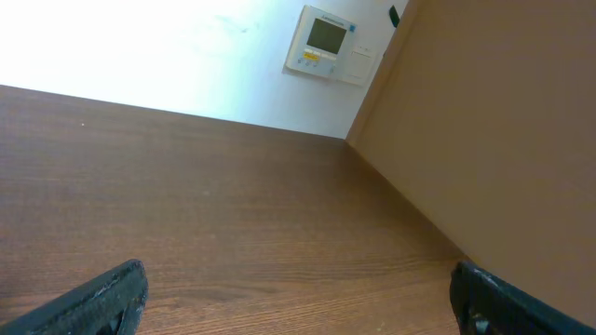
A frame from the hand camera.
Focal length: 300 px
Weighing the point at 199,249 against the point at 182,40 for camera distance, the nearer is the point at 199,249.
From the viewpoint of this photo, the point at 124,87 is 0.534 m away.
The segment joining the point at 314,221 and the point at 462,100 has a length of 0.363 m.
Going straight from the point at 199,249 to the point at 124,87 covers 0.372 m.
